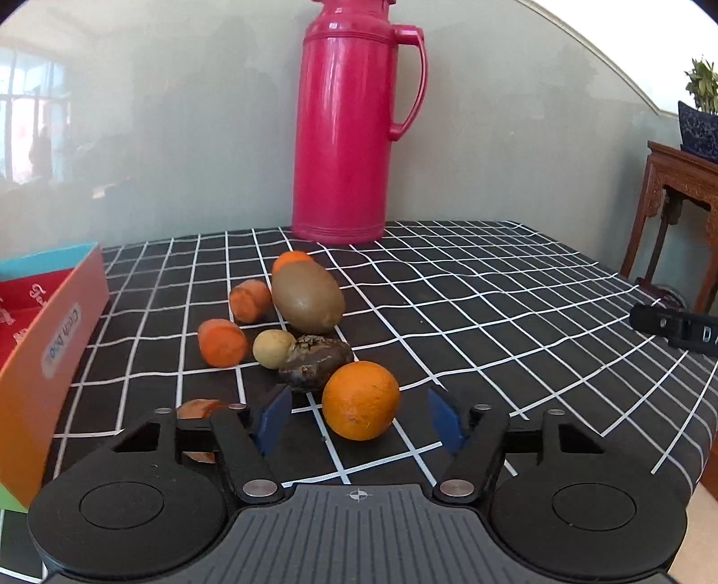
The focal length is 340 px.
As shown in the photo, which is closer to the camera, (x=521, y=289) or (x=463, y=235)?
(x=521, y=289)

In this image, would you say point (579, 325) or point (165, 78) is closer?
point (579, 325)

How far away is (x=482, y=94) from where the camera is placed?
0.508 metres

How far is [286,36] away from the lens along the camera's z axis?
1.186 ft

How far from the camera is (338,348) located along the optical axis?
17.5cm

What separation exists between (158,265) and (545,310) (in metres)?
0.421

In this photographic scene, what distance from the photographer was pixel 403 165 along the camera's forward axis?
52.7cm

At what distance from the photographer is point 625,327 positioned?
28.5 centimetres

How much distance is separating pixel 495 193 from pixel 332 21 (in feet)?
1.529

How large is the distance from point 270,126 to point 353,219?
0.197 metres

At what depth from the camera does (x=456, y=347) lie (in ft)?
0.791

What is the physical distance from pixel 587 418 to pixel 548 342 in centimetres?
8.8

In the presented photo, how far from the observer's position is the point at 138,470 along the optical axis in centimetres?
5.7

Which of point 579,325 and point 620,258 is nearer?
point 579,325

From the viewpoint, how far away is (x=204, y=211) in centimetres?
44.8

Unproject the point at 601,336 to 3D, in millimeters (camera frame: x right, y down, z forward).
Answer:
(237, 26, 265)

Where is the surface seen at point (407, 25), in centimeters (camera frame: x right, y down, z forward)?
(6.1, -36.4, 31.1)

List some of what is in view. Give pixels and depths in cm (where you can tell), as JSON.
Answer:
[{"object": "small orange", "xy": [291, 258]}, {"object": "tall pink thermos", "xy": [346, 121], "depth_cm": 35.9}, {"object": "large kiwi", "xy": [308, 297], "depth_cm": 22.3}, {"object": "dark wrinkled fruit", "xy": [314, 362], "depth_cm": 16.8}, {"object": "small yellow fruit", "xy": [273, 348], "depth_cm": 19.2}, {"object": "checked tablecloth", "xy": [471, 306], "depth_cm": 29.9}]
